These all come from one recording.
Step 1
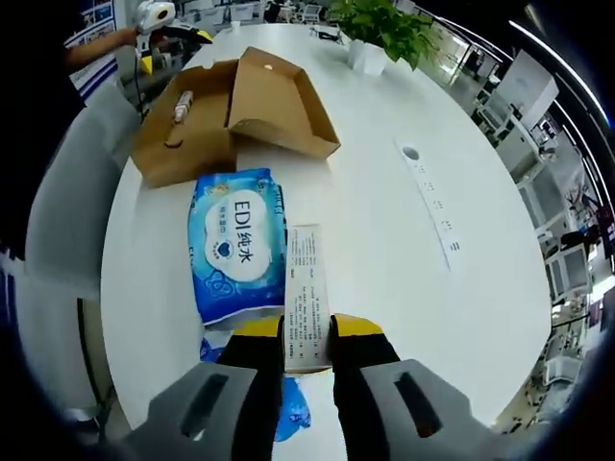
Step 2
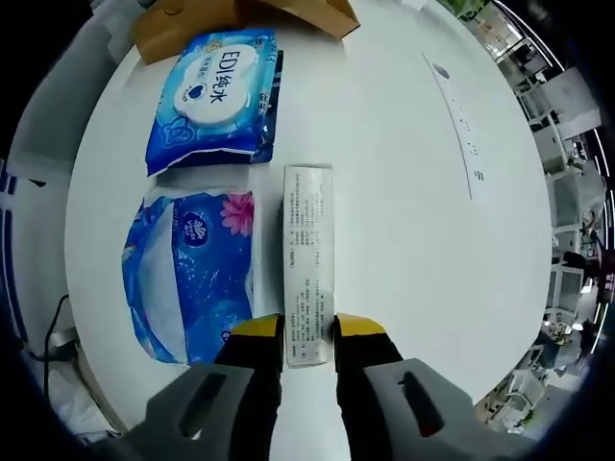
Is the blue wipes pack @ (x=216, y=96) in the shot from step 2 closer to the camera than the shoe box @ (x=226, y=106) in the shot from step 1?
Yes
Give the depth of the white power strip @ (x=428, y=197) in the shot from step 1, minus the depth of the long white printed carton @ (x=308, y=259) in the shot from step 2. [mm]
222 mm
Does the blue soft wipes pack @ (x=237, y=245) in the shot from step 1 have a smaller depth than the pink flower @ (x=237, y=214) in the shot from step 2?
No
